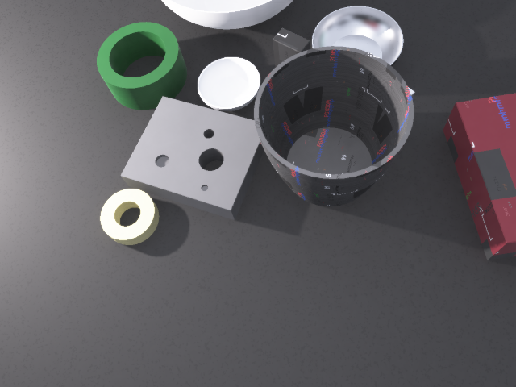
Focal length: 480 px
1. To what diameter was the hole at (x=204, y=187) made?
0.8 cm.
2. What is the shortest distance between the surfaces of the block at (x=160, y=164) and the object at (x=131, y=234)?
0.6 cm.
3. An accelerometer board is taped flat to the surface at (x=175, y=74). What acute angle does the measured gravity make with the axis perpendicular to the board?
90 degrees.
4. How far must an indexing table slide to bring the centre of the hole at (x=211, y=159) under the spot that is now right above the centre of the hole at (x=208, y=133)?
3.6 cm.
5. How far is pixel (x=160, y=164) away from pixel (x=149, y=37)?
19.3 cm.
